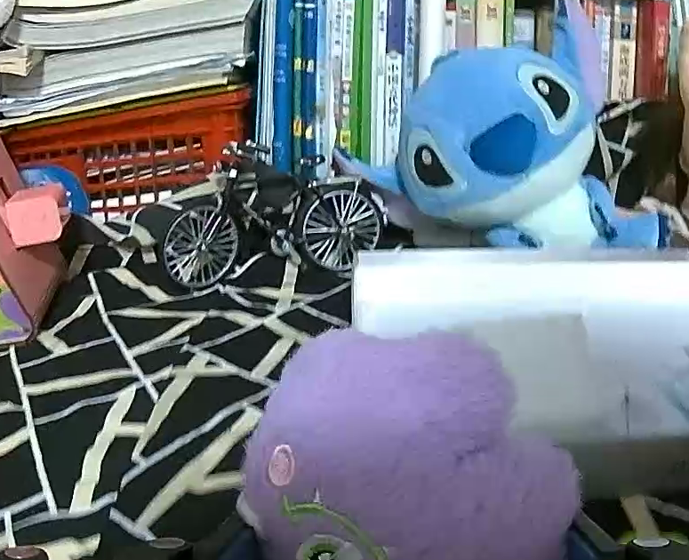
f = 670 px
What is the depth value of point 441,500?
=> 115 mm
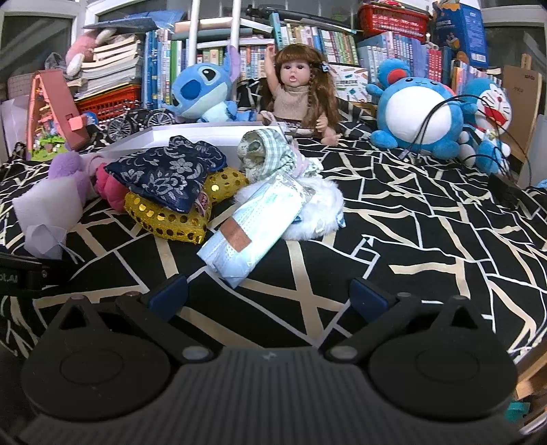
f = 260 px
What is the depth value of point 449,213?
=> 250 mm
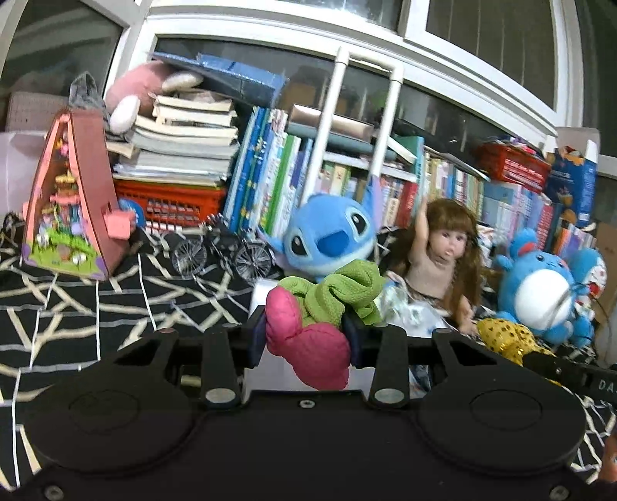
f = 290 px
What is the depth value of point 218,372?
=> 67 mm
